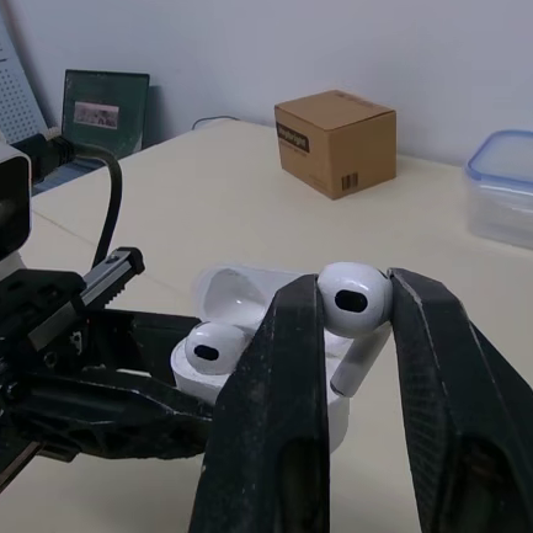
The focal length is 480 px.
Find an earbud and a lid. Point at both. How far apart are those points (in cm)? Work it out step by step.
Earbud: pixel (356, 292), depth ≈ 9.2 cm
Lid: pixel (501, 156), depth ≈ 51.3 cm
Difference across the image ≈ 21.7 cm
Depth difference = 51.3 - 9.2 = 42.1 cm
Straight-line distance = sqrt(difference across the image^2 + depth difference^2) = sqrt(21.7^2 + 42.1^2) = 47.4 cm
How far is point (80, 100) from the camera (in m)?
1.08
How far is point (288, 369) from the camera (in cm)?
6.6
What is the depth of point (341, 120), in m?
0.58
